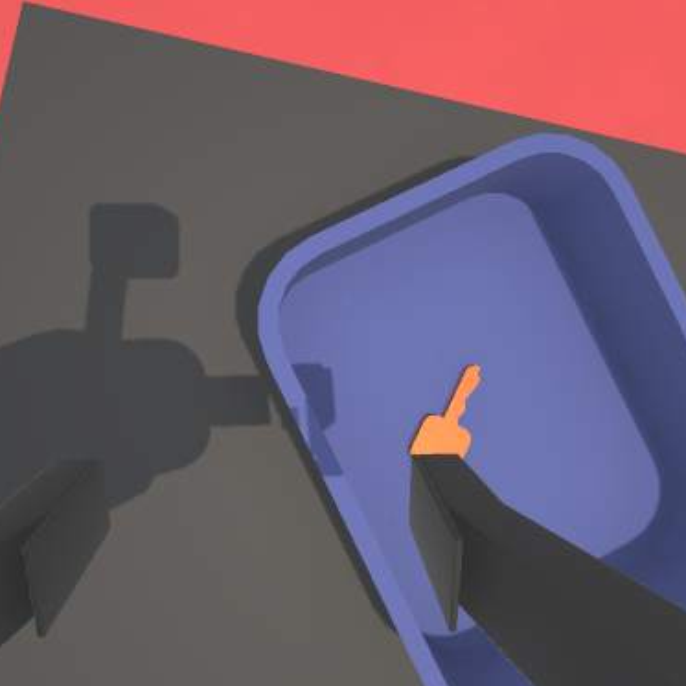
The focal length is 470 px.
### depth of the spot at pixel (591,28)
23.6 centimetres

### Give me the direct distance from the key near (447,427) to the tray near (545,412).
4.6 centimetres

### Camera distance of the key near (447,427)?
21.3 centimetres

